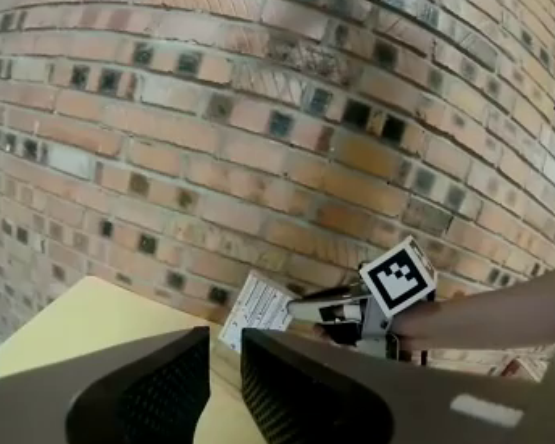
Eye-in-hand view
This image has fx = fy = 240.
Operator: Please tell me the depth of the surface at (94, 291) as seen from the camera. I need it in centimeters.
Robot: 42.7cm
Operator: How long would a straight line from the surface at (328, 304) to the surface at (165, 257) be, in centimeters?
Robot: 33.5cm
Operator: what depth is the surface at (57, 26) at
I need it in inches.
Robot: 11.2in
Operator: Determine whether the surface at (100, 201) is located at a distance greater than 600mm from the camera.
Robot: no
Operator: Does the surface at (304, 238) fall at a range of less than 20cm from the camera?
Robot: no
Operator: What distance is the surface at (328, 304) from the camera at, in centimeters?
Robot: 31.4cm
